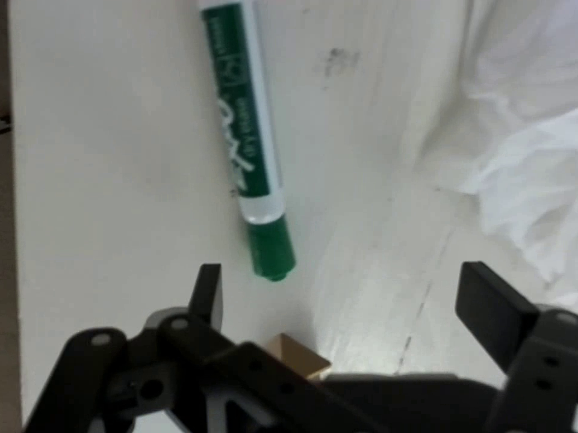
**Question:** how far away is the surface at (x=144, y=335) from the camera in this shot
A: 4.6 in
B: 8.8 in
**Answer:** A

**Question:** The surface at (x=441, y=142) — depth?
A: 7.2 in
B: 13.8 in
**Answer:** A

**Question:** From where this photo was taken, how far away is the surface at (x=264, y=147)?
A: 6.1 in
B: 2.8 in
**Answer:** A

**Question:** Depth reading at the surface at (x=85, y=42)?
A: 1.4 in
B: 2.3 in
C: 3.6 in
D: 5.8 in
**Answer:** D

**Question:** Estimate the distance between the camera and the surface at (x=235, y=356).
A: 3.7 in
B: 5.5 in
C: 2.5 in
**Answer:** A

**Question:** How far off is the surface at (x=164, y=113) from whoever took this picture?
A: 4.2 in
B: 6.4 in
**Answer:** B

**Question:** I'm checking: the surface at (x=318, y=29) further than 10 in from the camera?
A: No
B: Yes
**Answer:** A

